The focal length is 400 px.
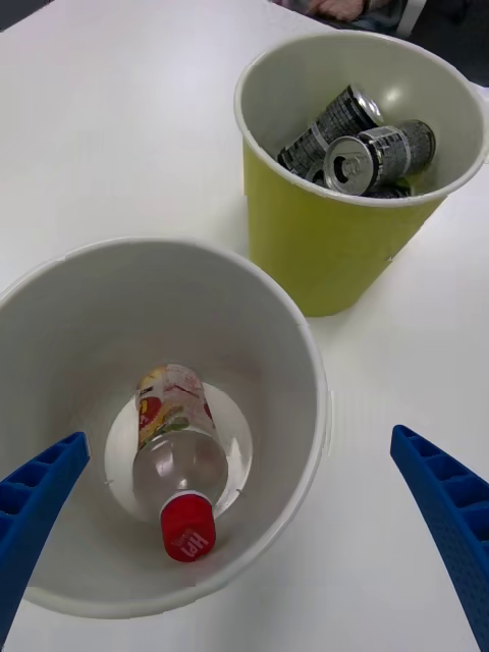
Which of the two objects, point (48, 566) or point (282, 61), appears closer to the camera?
point (48, 566)

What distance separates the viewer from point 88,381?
0.35m

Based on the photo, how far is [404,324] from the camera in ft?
1.63

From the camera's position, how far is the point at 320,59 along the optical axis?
1.243 ft

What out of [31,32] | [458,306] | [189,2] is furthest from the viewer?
[189,2]

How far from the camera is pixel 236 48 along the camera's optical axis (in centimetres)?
72.1

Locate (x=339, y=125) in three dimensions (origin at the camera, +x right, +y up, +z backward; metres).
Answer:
(0.094, 0.196, -0.386)

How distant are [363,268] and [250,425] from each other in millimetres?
191

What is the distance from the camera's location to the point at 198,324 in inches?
13.12

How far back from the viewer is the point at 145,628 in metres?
0.36

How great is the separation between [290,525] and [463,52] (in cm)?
253.0

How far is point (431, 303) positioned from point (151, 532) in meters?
0.42

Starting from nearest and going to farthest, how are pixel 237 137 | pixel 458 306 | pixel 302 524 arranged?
pixel 302 524, pixel 458 306, pixel 237 137

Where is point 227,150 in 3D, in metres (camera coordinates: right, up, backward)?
(-0.024, 0.272, -0.609)

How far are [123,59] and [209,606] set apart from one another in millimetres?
811

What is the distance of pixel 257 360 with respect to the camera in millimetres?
319

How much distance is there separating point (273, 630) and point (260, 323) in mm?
291

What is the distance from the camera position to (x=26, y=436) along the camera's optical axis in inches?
10.79

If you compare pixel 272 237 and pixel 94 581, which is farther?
pixel 272 237

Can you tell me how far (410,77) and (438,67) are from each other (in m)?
0.03

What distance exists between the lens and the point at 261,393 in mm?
345

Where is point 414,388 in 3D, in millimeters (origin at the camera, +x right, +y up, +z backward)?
(198, -70, -462)
